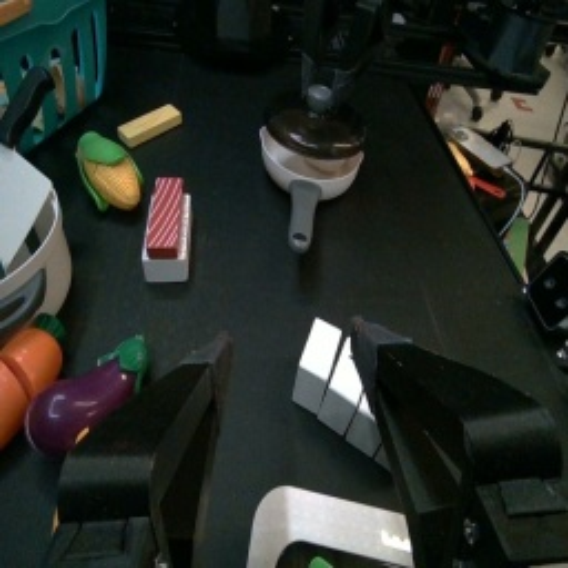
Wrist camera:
Q1. From the camera, which is not to the left of the other, the red striped block near (165, 222) or the black pot lid?
A1. the black pot lid

Q2. Reading across the image the way English is read, which one comes later, the red striped block near (165, 222) or the black pot lid?
A2. the black pot lid

